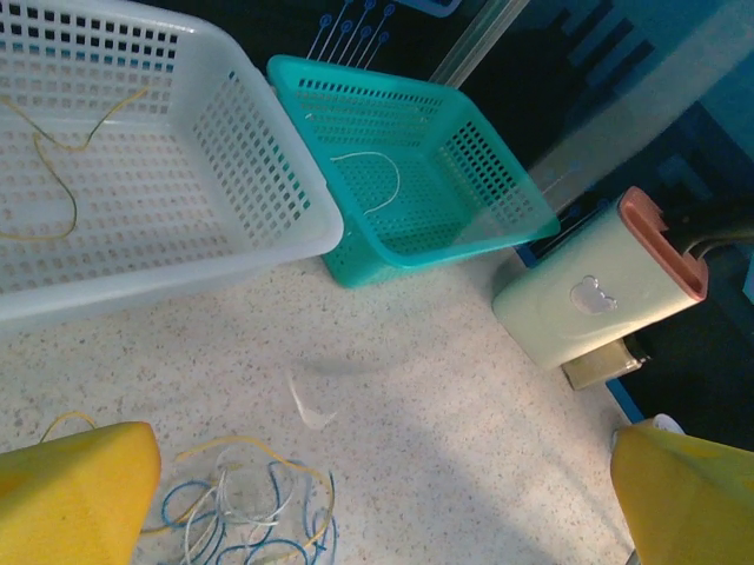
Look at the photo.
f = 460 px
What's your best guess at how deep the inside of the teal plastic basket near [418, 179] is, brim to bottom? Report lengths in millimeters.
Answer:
102
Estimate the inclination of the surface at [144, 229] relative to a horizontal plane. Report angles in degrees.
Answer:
0
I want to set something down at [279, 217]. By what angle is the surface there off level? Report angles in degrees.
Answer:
76
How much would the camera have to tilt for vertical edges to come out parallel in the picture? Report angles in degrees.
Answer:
42
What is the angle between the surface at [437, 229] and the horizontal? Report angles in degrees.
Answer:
1
